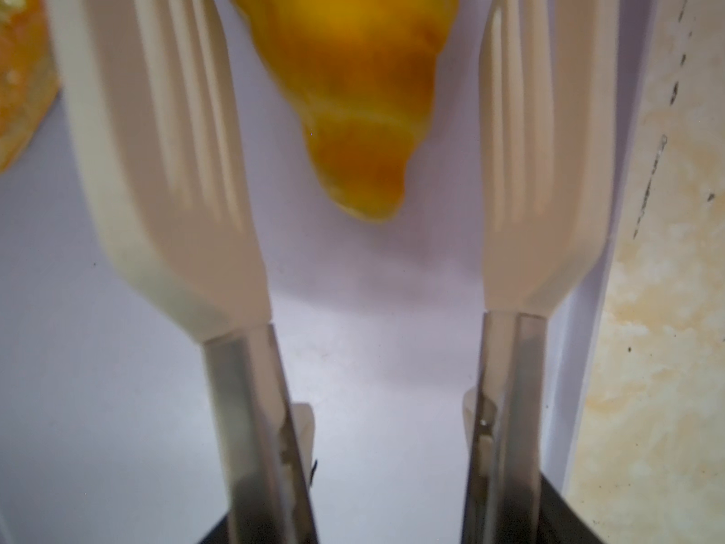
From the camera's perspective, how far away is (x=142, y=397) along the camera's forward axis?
0.440 ft

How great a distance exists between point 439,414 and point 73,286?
0.15 meters

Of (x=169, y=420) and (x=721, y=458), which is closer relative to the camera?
(x=169, y=420)

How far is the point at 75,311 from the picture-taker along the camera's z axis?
0.404ft

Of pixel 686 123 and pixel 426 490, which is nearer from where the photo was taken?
pixel 686 123

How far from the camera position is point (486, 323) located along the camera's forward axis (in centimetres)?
6.8

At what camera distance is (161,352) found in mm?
129

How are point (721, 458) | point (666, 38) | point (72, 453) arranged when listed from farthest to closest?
point (721, 458) > point (72, 453) > point (666, 38)

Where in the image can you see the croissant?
(363, 94)

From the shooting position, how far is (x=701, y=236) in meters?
0.13

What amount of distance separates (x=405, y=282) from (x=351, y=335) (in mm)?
31

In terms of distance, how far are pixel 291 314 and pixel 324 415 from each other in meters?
0.05

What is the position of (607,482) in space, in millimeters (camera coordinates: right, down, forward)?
(147, 118, 169)

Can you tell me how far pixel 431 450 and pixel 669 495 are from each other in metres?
0.17

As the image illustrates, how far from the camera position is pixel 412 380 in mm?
138

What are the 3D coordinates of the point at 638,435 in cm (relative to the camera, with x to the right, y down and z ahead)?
(16.0, 8.9, 16.1)

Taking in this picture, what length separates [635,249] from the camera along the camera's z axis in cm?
13.0

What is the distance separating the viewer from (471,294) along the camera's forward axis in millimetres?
128
